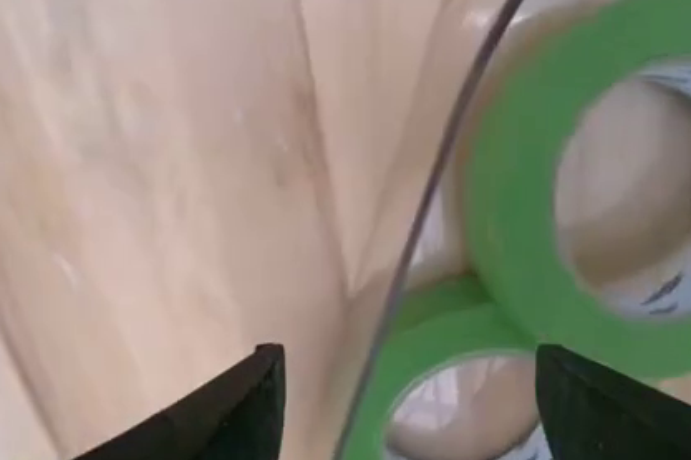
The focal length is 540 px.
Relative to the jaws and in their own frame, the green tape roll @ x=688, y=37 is 8.3 centimetres to the right, 6.9 centimetres up and 7.2 centimetres forward.
